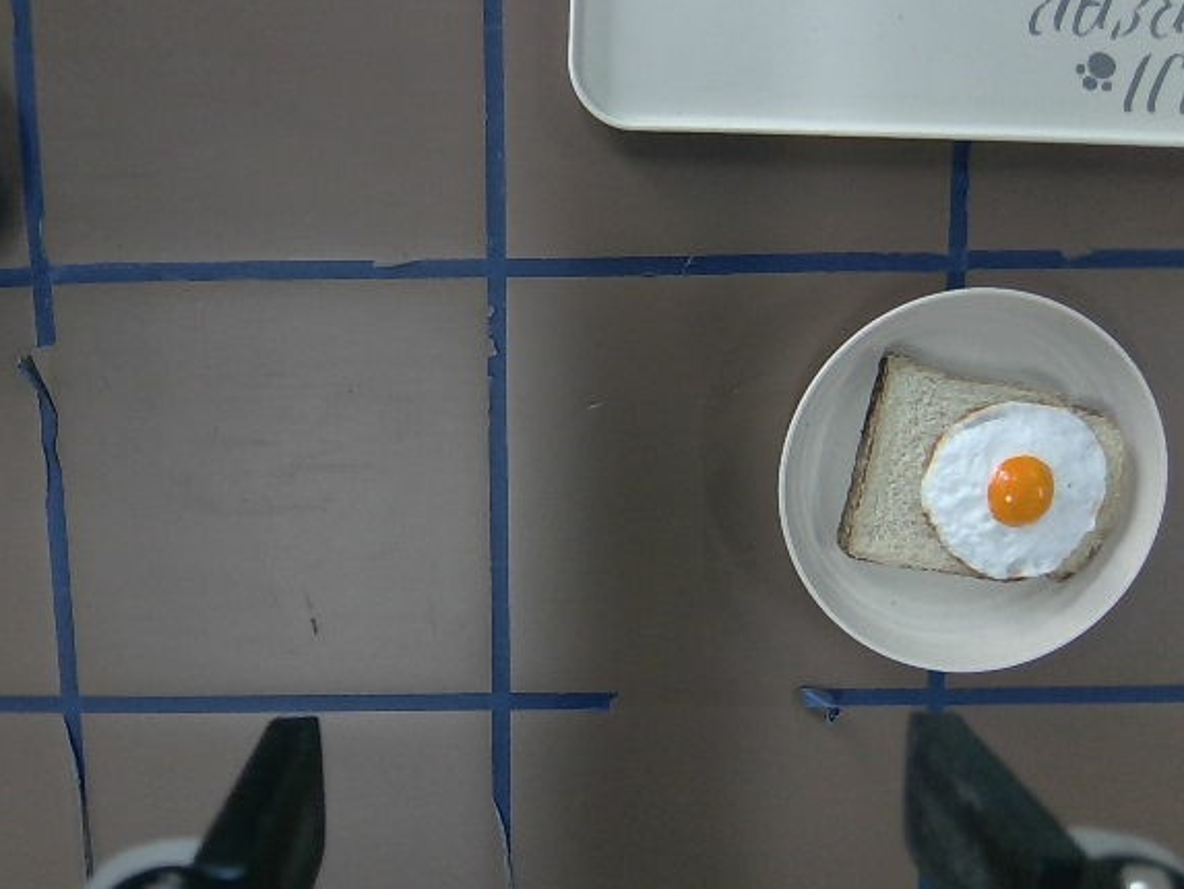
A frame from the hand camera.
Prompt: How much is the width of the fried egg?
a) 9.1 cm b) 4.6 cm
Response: a) 9.1 cm

